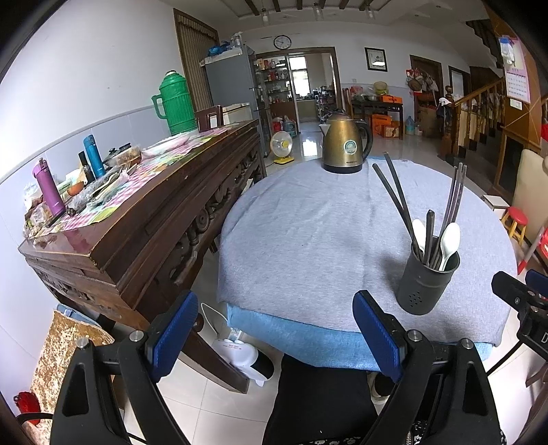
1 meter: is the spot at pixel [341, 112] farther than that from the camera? Nope.
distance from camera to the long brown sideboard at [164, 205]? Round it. 0.34 meters.
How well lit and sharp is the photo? The room is brightly lit and the picture is mostly sharp.
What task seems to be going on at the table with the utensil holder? Possibly handling utensils in the holder
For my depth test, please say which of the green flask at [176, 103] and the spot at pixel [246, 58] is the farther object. The spot at pixel [246, 58].
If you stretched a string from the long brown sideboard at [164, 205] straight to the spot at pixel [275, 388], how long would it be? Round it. 0.79 meters.
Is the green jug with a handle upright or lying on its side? Upright
